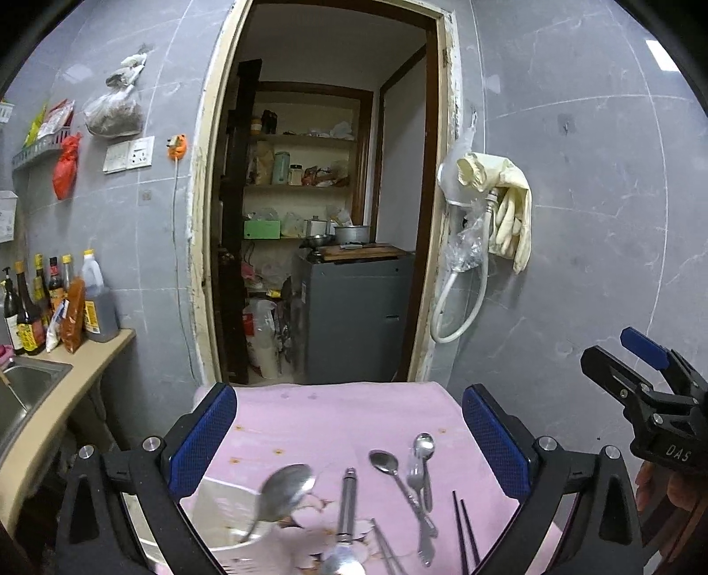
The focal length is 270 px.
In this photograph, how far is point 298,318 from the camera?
135.9 centimetres

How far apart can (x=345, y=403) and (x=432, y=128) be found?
85.2cm

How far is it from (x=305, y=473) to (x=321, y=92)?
84.36 inches

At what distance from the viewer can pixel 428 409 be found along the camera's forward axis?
46.4 cm

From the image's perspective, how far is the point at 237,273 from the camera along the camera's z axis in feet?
4.613

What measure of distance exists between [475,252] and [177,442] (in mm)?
723

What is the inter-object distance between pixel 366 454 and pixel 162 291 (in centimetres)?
64.7

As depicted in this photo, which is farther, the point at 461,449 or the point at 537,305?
the point at 537,305

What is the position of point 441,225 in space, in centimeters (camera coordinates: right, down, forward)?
(27.8, -25.4, 77.4)

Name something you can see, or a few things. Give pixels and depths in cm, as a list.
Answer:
- large steel spoon [283, 491]: 15.1 cm
- white caddy [230, 513]: 19.6 cm

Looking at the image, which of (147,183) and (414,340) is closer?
(147,183)

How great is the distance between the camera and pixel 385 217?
161.6 cm

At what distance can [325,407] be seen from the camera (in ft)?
1.445

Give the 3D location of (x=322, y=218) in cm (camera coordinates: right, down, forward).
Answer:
(-20.8, -67.2, 194.6)

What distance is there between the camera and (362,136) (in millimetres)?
1675

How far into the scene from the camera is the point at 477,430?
0.300ft

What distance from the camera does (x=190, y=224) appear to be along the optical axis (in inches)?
23.23

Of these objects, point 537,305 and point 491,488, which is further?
point 537,305
